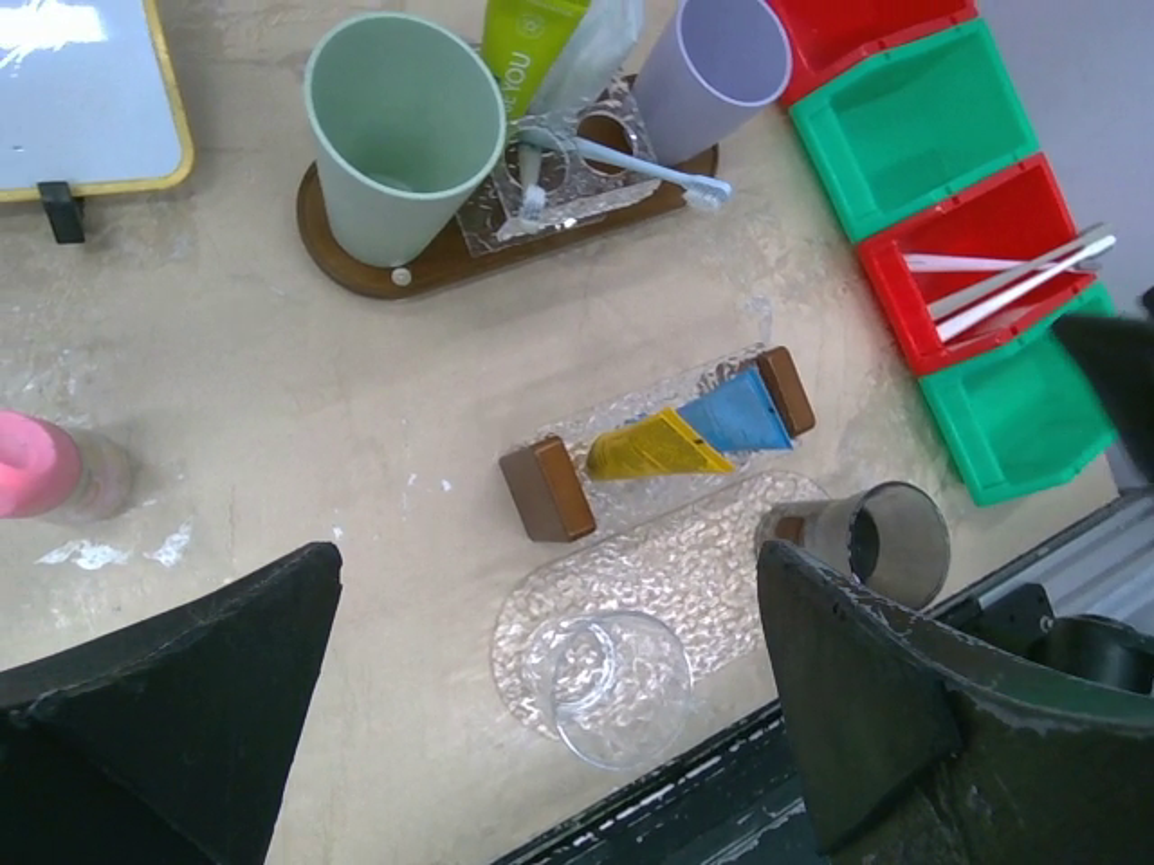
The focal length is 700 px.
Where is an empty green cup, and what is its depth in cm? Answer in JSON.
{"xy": [401, 134], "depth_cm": 38.7}
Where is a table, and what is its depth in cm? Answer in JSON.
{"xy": [271, 413], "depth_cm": 41.5}
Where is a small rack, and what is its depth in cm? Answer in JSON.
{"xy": [547, 492], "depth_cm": 39.7}
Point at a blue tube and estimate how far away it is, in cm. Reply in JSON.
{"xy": [736, 411], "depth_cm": 37.0}
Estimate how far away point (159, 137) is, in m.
0.375
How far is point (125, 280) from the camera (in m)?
0.394
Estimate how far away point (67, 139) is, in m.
0.358
